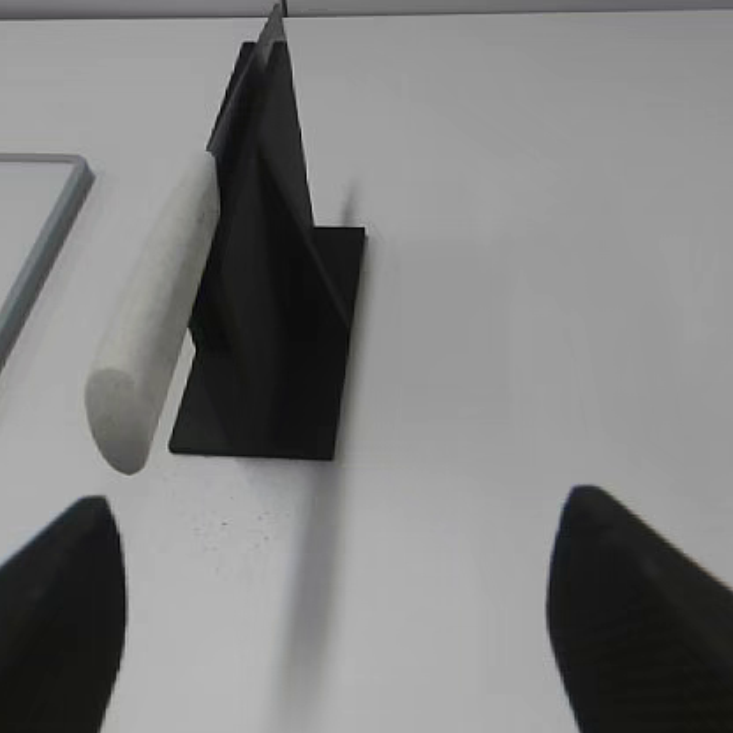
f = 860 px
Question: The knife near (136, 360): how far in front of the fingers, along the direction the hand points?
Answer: 125 millimetres in the pointing direction.

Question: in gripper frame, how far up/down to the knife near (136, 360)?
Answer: Go 22 millimetres down.

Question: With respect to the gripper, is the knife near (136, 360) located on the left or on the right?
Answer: left

